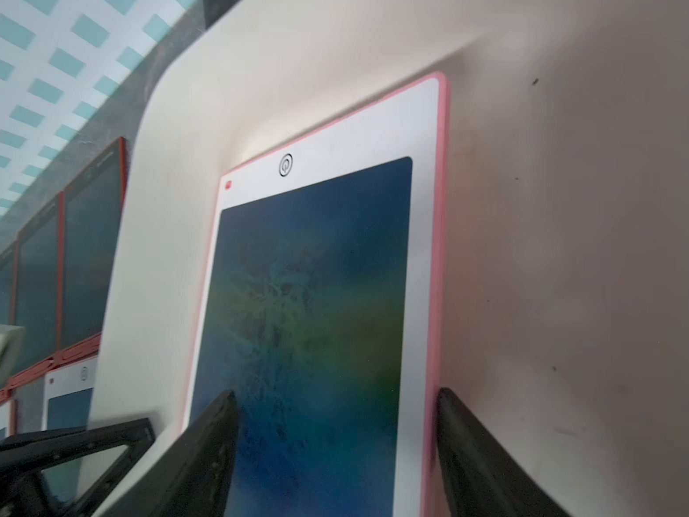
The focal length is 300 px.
Quick check: fingertips to the tablet at pixel <318, 329>, along the approach axis, how far (metres)? Roughly is fine. Number only.
0.04
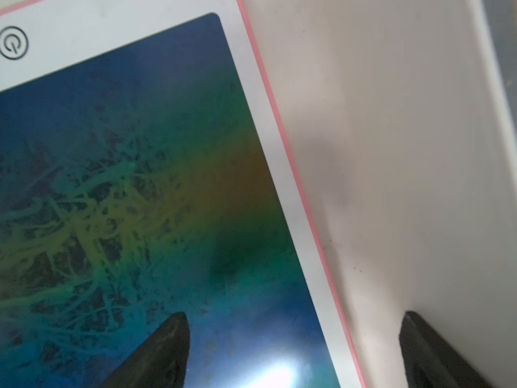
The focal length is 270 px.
Quick check: fingertips to the tablet at pixel <112, 202>, along the approach axis, how far (metres)? Roughly is fine. Number only.
0.04
